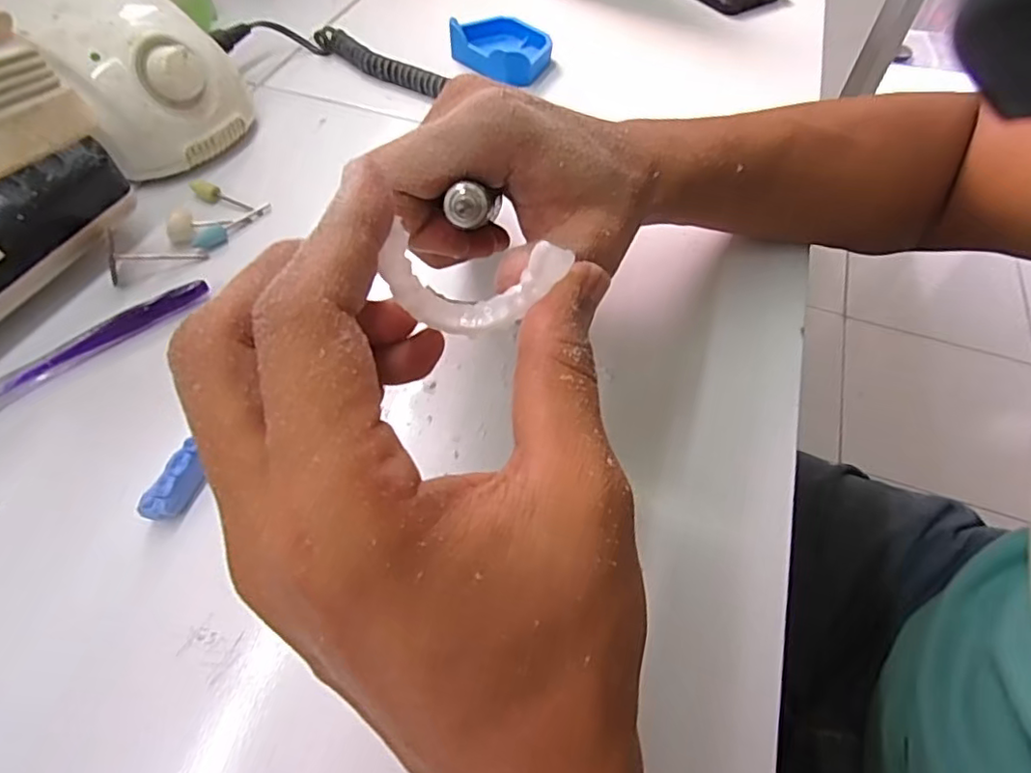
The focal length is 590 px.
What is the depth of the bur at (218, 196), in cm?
35.7
